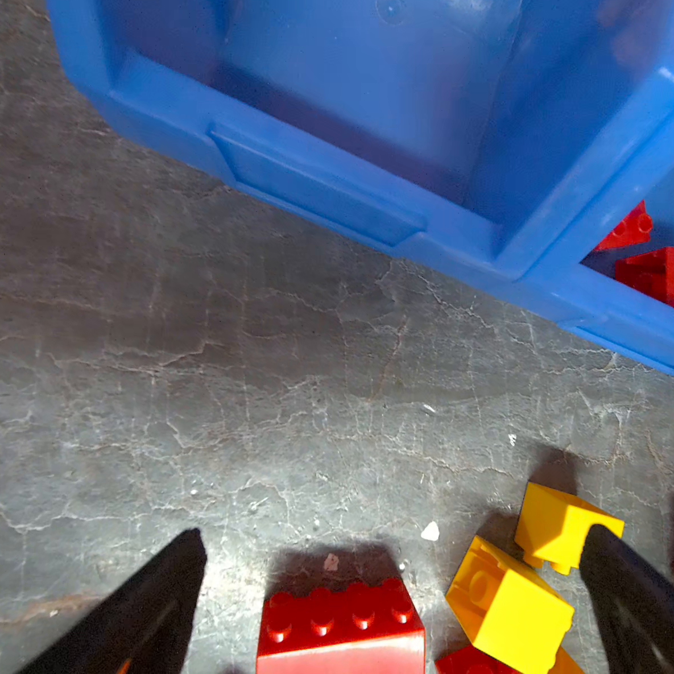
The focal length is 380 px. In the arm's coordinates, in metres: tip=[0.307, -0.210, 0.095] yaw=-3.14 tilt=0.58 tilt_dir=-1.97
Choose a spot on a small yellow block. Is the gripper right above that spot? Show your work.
Small yellow block: pixel (512, 613)
Going straight down, the gripper lands at: (342, 460)
Gap right in the picture ≈ 0.068 m
Gap up in the picture ≈ -0.056 m
Picture right, in the arm's axes = (cos(yaw), sin(yaw)) = (cos(-3.14), sin(-3.14)) = (-1.000, -0.002)
Picture up, in the arm's axes = (-sin(yaw), cos(yaw)) = (0.002, -1.000)
Move = gap right × picture right + gap up × picture up = 0.068 × (-1.000, -0.002) + (-0.056) × (0.002, -1.000) = (-0.068, 0.056) m
Goal = tip + move = (0.307, -0.210) + (-0.068, 0.056) = (0.239, -0.154) m
Distance to move = √((-0.068)² + 0.056²) = 0.088 m
Lined up (within 0.02 m)? 0.088 ≥ 0.02, so no
